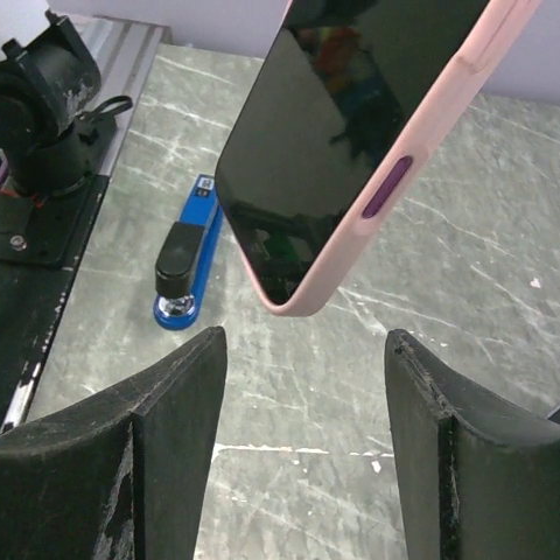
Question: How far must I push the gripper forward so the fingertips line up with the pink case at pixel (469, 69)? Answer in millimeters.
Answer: 19 millimeters

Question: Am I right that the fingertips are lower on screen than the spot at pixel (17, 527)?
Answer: no

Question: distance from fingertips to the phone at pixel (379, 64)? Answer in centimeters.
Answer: 7.7 centimeters

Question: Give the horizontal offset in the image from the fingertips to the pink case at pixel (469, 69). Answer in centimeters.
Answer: 3.6 centimeters to the right

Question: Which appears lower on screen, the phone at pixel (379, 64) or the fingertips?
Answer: the fingertips

